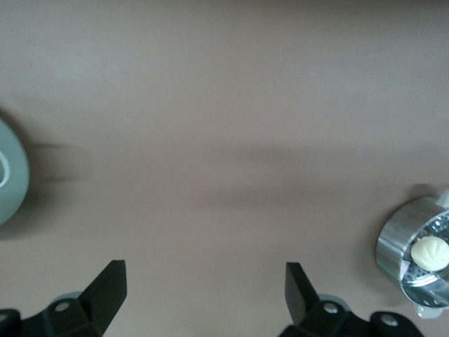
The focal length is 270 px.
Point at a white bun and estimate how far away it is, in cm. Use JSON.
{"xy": [429, 254], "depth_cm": 60.1}
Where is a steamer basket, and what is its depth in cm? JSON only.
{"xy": [403, 253], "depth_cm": 54.4}
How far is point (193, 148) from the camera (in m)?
0.53
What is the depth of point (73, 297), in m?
0.12
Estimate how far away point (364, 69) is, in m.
0.53
